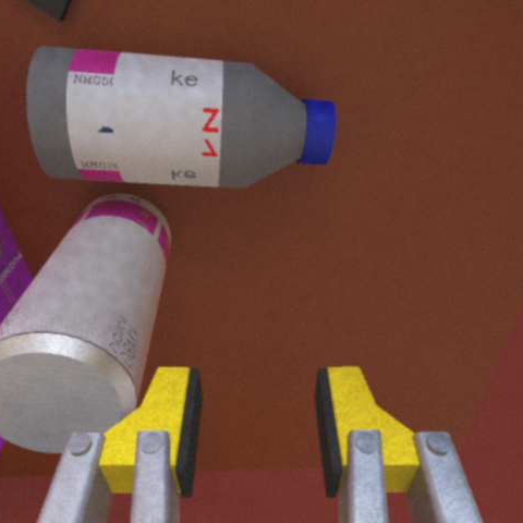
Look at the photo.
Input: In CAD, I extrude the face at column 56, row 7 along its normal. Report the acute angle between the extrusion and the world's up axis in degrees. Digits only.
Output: 1
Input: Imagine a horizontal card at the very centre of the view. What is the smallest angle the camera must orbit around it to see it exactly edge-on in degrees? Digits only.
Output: 61
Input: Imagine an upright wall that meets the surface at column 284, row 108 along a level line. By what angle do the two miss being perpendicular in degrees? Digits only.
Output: 50
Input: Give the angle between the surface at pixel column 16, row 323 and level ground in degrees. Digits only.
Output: 90
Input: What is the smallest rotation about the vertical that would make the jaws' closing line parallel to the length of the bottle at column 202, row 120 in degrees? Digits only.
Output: 5
